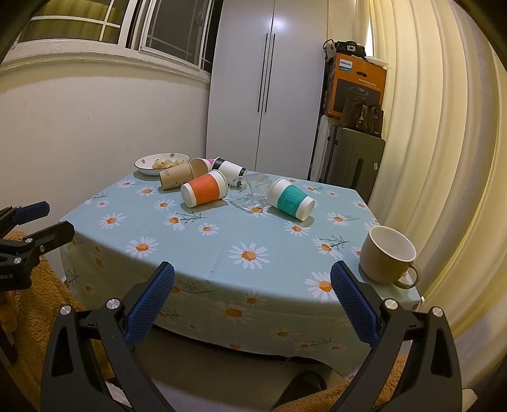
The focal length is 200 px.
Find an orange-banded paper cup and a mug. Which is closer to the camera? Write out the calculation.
Orange-banded paper cup: pixel (210, 186), depth ≈ 42.2 cm
Mug: pixel (381, 263), depth ≈ 24.0 cm
Depths: 24.0 < 42.2
Closer to the camera: mug
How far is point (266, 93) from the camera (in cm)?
147.7
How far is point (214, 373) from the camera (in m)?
0.435
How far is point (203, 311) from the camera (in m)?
0.295
